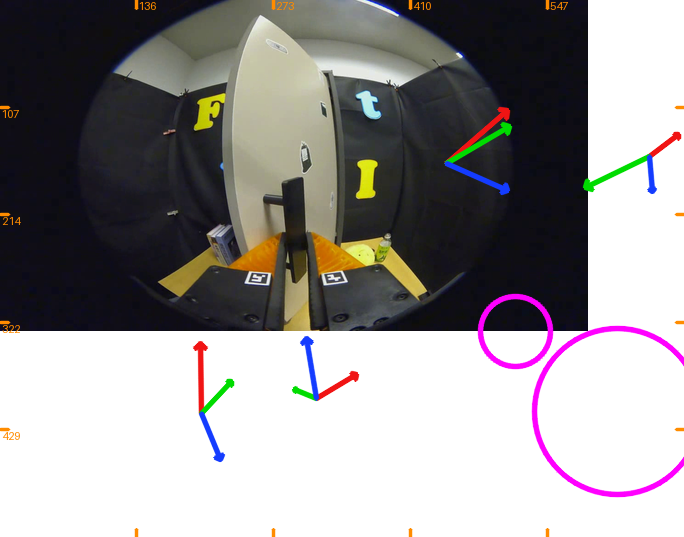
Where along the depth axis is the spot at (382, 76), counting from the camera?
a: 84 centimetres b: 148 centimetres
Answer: a
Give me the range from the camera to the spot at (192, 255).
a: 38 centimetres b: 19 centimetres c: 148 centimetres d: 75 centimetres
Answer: d
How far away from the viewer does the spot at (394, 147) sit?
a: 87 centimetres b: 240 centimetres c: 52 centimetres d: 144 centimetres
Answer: a
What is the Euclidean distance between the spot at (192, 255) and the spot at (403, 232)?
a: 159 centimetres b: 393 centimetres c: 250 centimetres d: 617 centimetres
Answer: a
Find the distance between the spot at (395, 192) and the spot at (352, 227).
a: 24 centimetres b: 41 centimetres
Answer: b
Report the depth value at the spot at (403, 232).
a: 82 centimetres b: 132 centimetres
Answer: a
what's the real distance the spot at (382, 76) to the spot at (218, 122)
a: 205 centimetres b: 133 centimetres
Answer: b
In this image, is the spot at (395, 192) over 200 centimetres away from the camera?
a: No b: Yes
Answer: a
